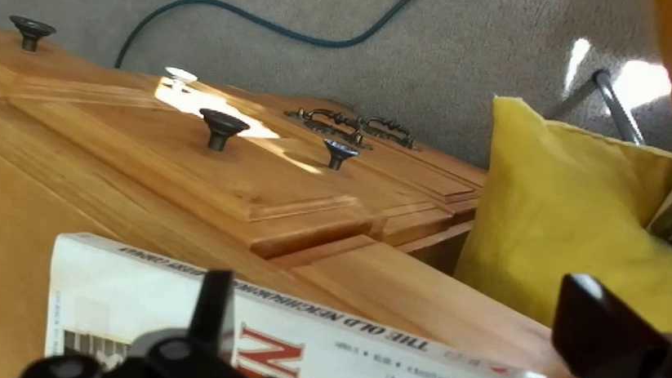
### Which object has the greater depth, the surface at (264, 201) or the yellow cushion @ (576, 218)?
the yellow cushion @ (576, 218)

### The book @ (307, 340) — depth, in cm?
16.9 centimeters

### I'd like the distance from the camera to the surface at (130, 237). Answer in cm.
23.0 centimeters

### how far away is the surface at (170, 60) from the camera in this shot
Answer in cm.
122.0 centimeters

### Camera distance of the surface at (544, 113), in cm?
87.8 centimeters

